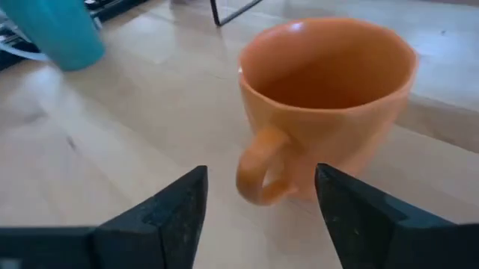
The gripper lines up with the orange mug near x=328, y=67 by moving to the right.
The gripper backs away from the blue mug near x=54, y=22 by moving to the right.
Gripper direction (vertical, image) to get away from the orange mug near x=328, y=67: down.
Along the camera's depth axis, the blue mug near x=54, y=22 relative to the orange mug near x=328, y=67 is farther.
